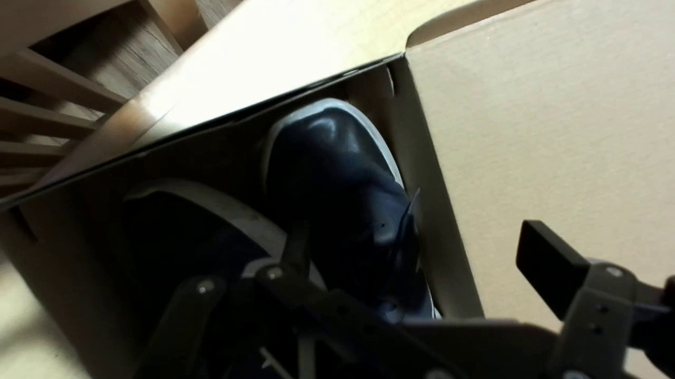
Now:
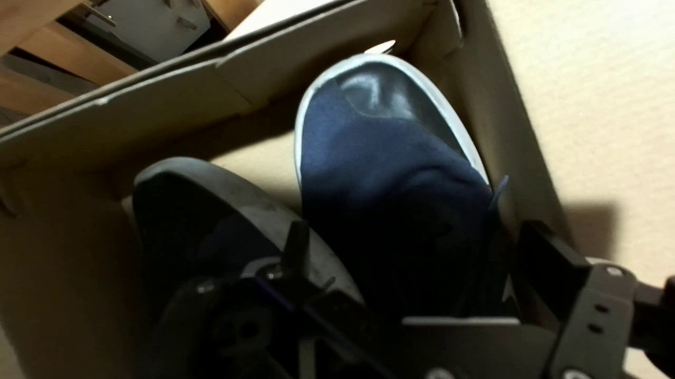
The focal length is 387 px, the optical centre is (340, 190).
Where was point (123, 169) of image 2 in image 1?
[90, 179]
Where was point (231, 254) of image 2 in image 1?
[223, 255]
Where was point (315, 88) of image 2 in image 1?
[285, 125]
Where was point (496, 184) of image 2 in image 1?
[411, 192]
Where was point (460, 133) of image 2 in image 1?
[388, 158]
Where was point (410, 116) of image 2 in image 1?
[358, 149]
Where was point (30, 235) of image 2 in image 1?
[51, 255]
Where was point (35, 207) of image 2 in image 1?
[47, 229]
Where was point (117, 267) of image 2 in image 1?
[102, 270]
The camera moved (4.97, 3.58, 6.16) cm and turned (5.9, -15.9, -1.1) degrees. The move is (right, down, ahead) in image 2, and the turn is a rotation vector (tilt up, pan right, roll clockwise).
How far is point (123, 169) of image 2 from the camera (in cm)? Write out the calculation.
Match in image 1: (90, 179)
Lens distortion: small
Without the rotation = (90, 179) rotated by (-5.9, 15.9, 1.1) degrees = (222, 215)
Shift in x = 222 − 123 = 99 px
Pixels from centre = 222 − 340 = -118 px
Depth = (focal length × move right − pixels from centre × move ahead) ÷ shift = (387 × 4.97 − (-118) × 6.16) ÷ 99 = (1923.39 − (-726.88)) ÷ 99 = 2650.27 ÷ 99 = 26.8 cm
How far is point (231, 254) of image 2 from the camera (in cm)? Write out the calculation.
Match in image 1: (223, 255)
Lens distortion: small
Without the rotation = (223, 255) rotated by (-5.9, 15.9, 1.1) degrees = (331, 292)
Shift in x = 331 − 231 = 100 px
Pixels from centre = 331 − 340 = -9 px
Depth = (focal length × move right − pixels from centre × move ahead) ÷ shift = (387 × 4.97 − (-9) × 6.16) ÷ 100 = (1923.39 − (-55.44)) ÷ 100 = 1978.83 ÷ 100 = 19.8 cm
